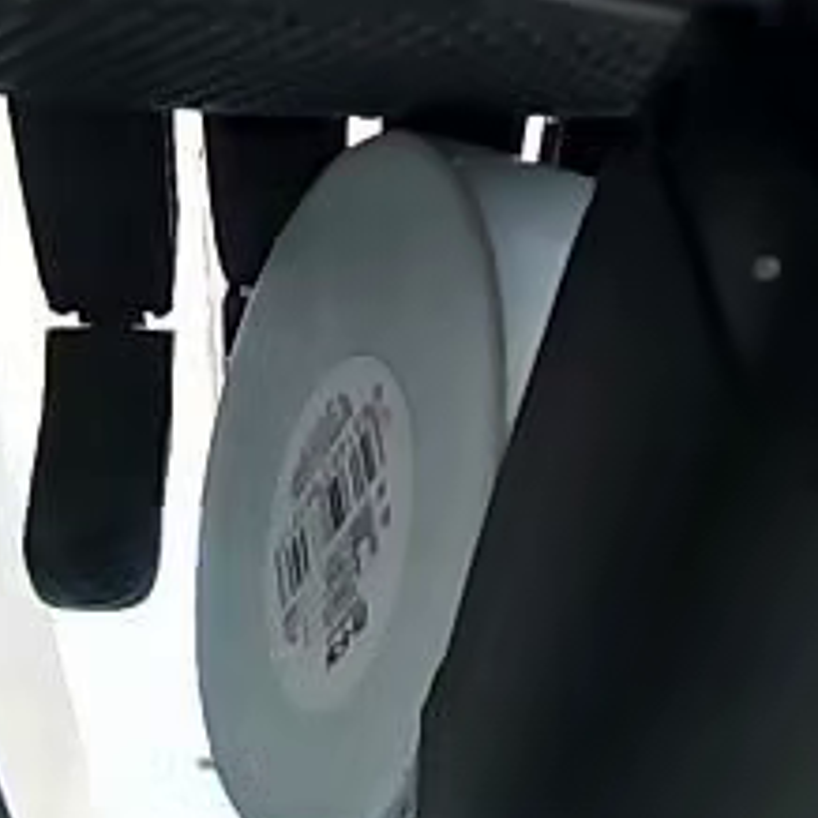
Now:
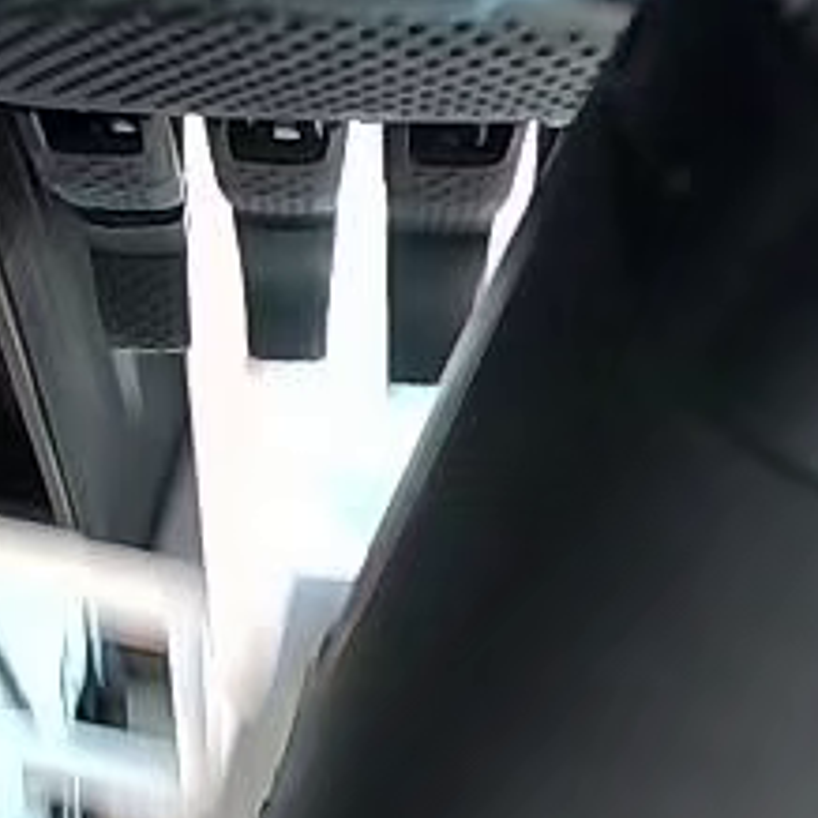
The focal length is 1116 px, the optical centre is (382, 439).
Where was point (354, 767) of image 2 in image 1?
on the gripper
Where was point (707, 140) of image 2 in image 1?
on the gripper
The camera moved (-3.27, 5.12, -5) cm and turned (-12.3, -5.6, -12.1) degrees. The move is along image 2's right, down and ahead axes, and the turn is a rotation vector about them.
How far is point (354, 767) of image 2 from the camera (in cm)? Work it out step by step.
In image 1: it moves with the camera, so can't triangulate
Estimated depth ≈ 6.1 cm
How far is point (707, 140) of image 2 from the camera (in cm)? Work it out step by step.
In image 1: it moves with the camera, so can't triangulate
Estimated depth ≈ 4.7 cm
